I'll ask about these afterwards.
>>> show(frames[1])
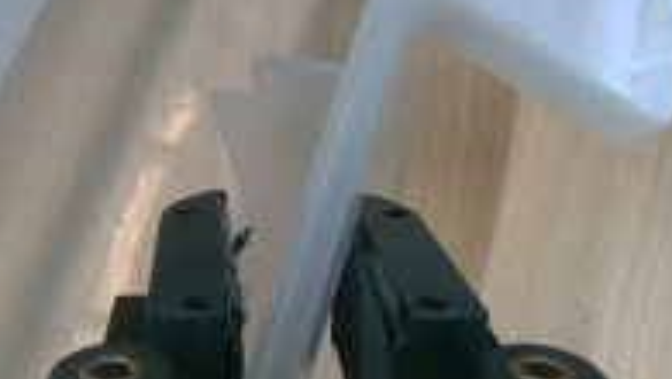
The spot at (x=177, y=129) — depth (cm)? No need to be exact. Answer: 21
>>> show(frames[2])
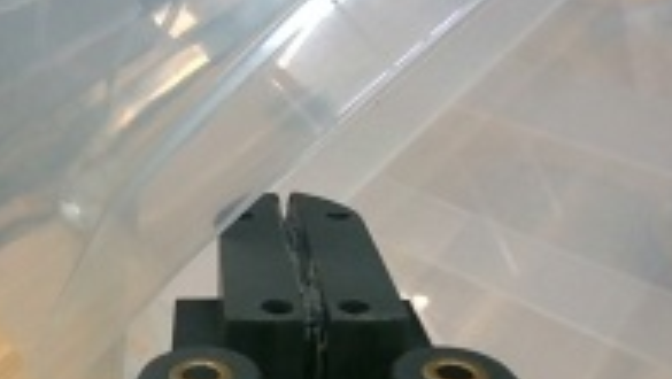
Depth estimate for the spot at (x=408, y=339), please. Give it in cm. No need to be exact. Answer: 9
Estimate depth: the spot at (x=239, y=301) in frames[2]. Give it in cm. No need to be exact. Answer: 9
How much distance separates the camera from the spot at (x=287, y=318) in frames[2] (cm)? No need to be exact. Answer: 9
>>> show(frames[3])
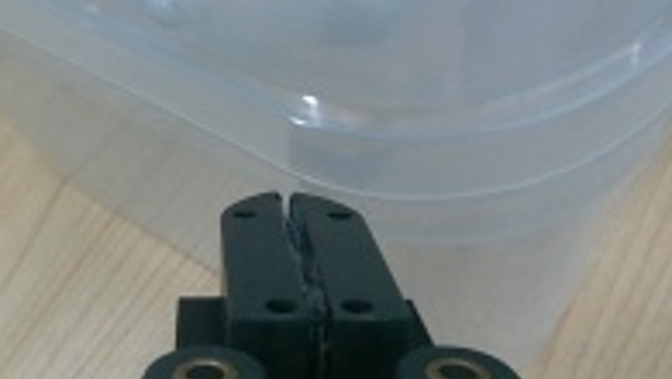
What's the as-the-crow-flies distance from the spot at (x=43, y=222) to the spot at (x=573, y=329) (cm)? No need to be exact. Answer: 16
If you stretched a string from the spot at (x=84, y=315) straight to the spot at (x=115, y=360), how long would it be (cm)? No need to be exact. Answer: 2
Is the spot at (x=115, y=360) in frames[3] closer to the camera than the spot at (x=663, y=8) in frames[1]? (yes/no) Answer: no
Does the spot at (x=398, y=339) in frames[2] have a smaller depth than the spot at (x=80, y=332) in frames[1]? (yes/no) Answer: yes
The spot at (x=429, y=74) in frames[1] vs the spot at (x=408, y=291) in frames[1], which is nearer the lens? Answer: spot at (x=408, y=291) in frames[1]
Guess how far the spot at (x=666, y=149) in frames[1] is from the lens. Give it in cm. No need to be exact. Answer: 20
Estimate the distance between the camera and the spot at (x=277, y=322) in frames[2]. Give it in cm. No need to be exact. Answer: 8
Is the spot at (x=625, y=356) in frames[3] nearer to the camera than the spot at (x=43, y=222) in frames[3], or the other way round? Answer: spot at (x=625, y=356) in frames[3]
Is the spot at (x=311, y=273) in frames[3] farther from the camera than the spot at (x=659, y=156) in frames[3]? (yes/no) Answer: no
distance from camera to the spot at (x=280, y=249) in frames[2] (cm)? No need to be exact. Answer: 11
